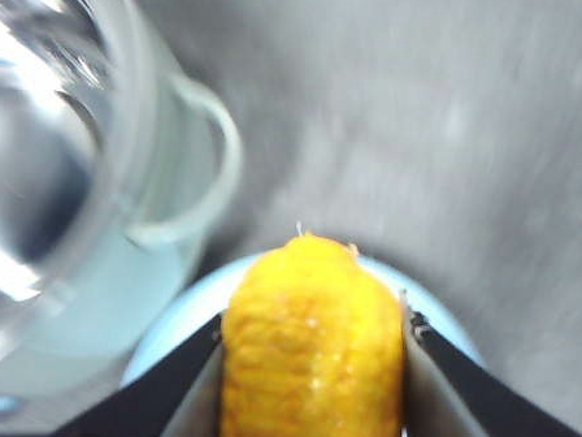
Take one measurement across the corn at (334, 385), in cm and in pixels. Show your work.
Physical size ~ 3.3 cm
Edge pixels: (223, 377), (401, 391)
Size in pixels = sqrt((401 - 223)**2 + (391 - 377)**2) = 179 px
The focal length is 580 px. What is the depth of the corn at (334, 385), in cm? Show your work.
Depth = focal length * physical size / size in pixels = 580 * 3.3 / 179 = 10.7 cm
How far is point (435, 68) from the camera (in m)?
0.372
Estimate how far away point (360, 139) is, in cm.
36.4
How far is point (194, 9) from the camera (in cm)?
39.1
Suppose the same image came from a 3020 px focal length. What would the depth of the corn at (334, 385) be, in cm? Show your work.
Depth = focal length * physical size / size in pixels = 3020 * 3.3 / 179 = 55.7 cm
